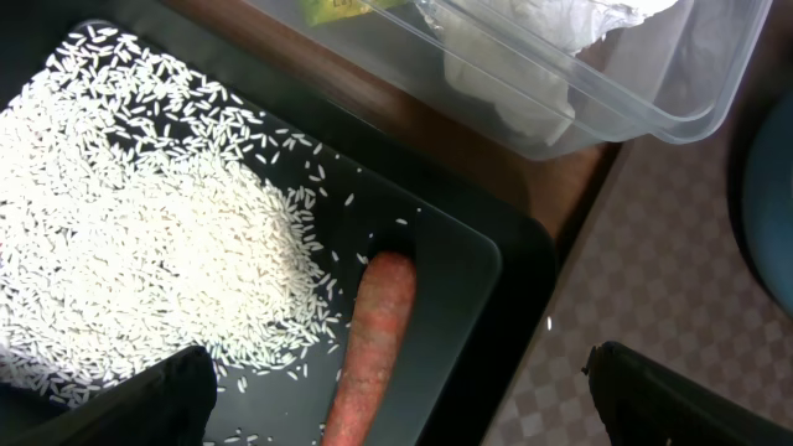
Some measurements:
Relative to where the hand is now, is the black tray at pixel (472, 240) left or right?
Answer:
right
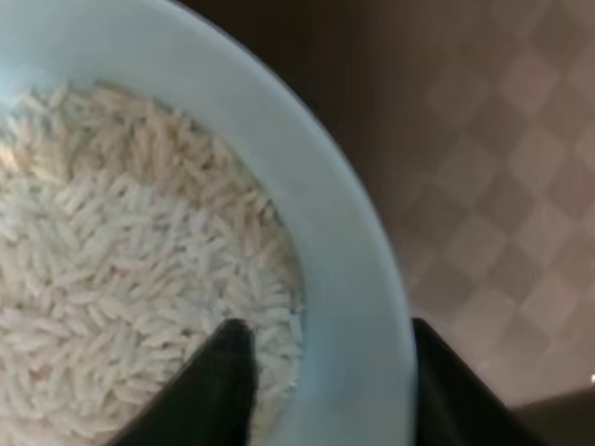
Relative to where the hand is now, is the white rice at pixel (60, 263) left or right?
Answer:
left
